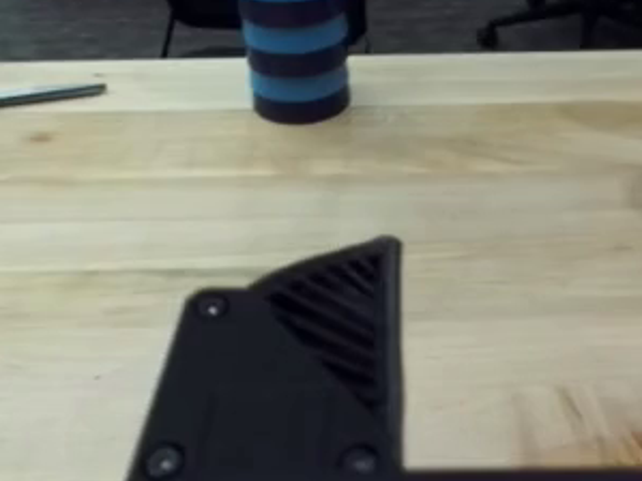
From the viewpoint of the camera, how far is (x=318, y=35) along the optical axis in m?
0.54

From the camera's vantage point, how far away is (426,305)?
41.9 centimetres

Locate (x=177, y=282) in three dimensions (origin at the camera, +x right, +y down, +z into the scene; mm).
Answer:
(-79, 23, 450)

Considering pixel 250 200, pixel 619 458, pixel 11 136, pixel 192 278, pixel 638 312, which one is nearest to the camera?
pixel 619 458

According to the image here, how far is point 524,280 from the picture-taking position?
42.7cm

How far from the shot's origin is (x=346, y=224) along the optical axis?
1.573 feet

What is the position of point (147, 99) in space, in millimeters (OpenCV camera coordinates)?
(-134, -110, 621)

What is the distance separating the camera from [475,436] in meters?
0.35

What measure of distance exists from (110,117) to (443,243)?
288 millimetres

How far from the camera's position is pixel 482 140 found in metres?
0.54

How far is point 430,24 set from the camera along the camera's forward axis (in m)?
2.85

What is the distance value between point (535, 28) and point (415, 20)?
1.476ft

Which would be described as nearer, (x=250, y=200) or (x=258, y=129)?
(x=250, y=200)

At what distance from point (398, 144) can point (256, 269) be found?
0.502 feet

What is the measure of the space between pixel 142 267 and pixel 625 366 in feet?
0.88

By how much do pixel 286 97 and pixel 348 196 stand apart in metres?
0.11

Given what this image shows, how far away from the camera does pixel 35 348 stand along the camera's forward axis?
16.50 inches

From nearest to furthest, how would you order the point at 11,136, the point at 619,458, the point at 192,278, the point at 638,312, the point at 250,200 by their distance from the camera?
the point at 619,458
the point at 638,312
the point at 192,278
the point at 250,200
the point at 11,136

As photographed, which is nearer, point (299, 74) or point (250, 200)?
point (250, 200)

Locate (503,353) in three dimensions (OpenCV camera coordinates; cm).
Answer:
(9.2, 5.6, 38.8)

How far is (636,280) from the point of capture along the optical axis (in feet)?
1.38

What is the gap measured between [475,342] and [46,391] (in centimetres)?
21.0

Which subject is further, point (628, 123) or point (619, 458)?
point (628, 123)
